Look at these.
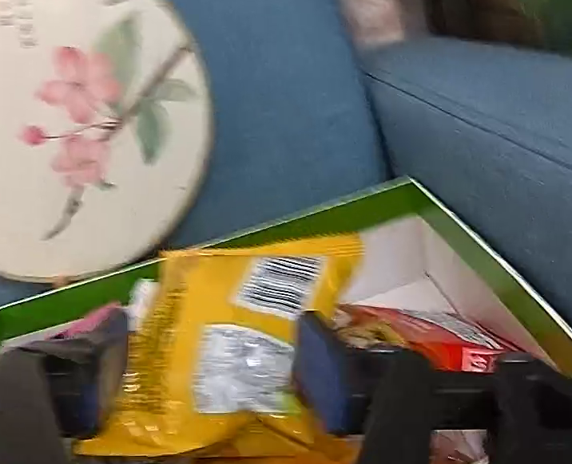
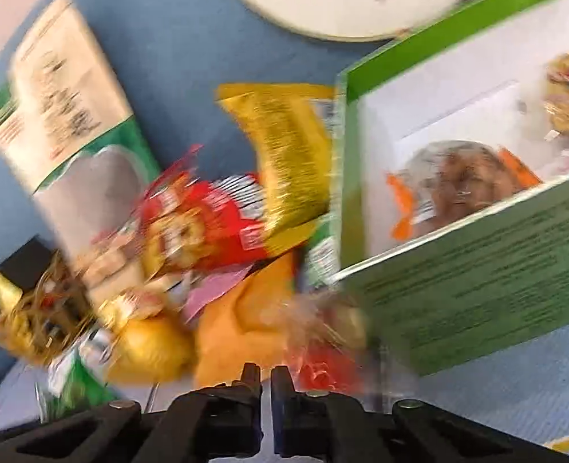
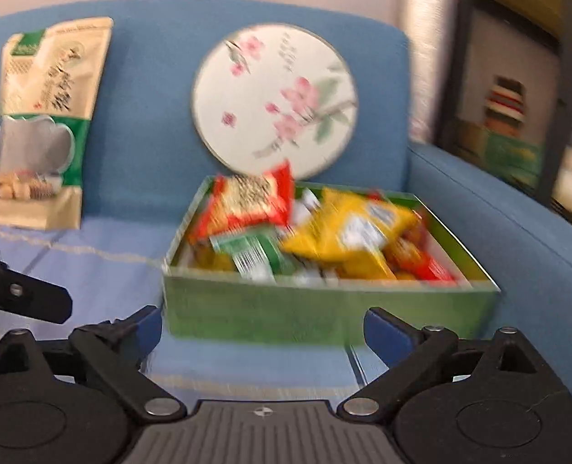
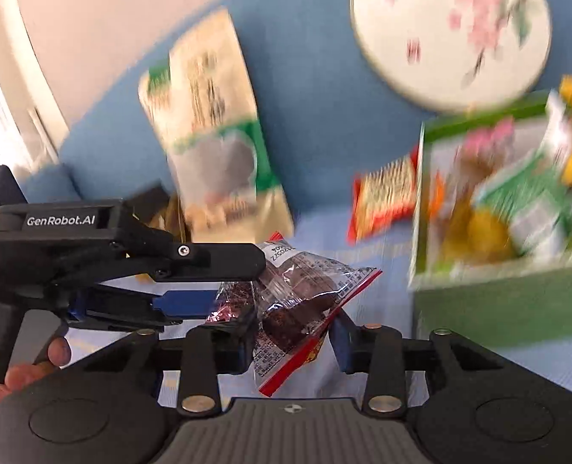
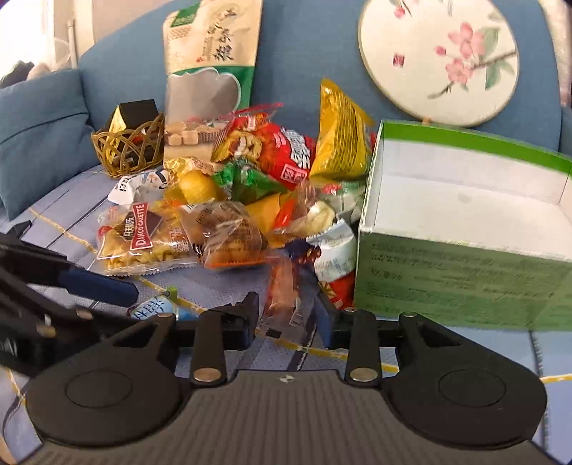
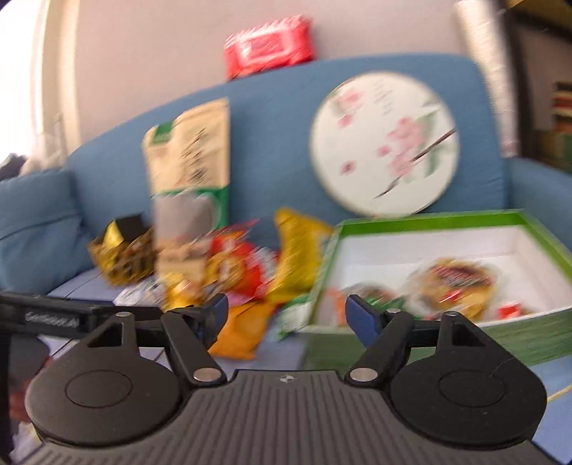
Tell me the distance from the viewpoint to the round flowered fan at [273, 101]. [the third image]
39.8 centimeters
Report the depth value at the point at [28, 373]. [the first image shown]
8.3 centimeters
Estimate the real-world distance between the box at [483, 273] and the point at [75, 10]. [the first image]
26.0 centimeters
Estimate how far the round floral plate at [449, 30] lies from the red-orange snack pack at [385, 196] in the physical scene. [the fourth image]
18.3 centimeters
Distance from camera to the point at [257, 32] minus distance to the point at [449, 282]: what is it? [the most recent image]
13.0 centimeters
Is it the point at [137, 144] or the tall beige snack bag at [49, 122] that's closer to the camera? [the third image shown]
The tall beige snack bag at [49, 122]
